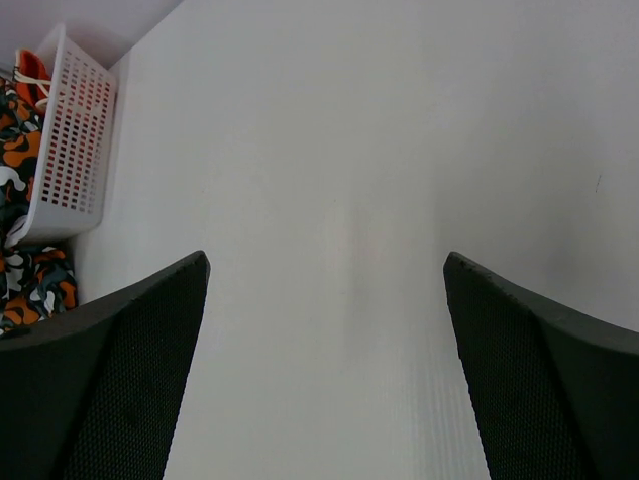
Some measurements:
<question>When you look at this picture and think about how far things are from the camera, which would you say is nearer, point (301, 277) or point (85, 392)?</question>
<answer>point (85, 392)</answer>
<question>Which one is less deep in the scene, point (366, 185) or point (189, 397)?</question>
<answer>point (366, 185)</answer>
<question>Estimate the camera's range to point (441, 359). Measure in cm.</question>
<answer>25.4</answer>
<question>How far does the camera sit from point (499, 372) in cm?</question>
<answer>9.8</answer>
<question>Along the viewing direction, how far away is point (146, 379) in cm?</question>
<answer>9.7</answer>
